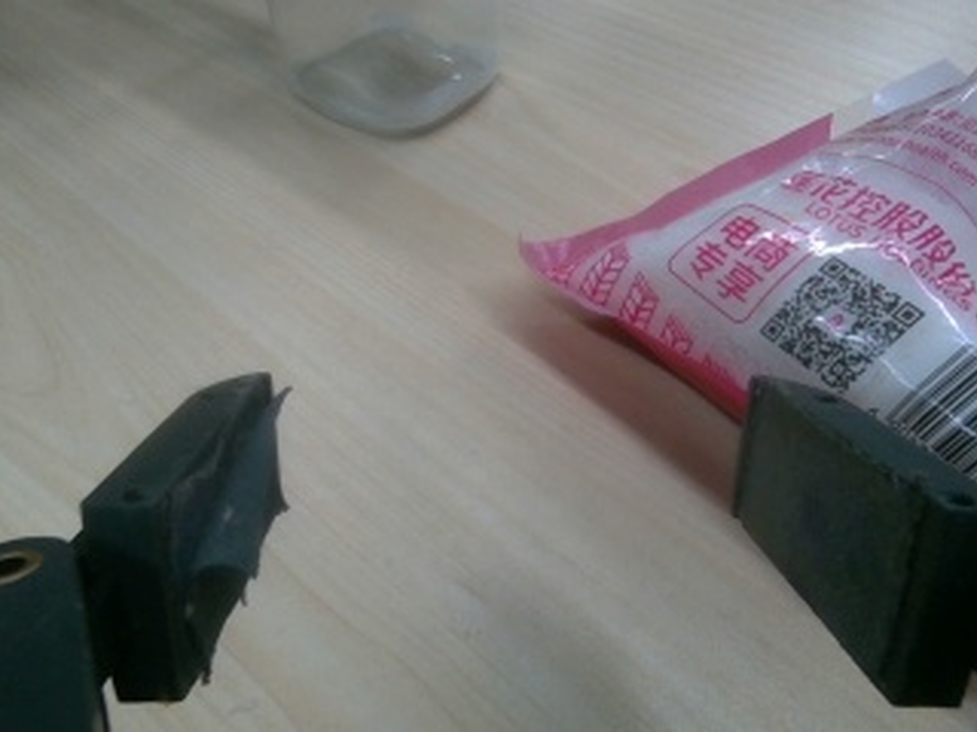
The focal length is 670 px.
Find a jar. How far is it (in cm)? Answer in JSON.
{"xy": [389, 59], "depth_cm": 27.1}
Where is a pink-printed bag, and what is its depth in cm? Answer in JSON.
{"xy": [862, 266], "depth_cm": 12.4}
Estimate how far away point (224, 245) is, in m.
0.209
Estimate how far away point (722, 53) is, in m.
0.277
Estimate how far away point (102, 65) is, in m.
0.268
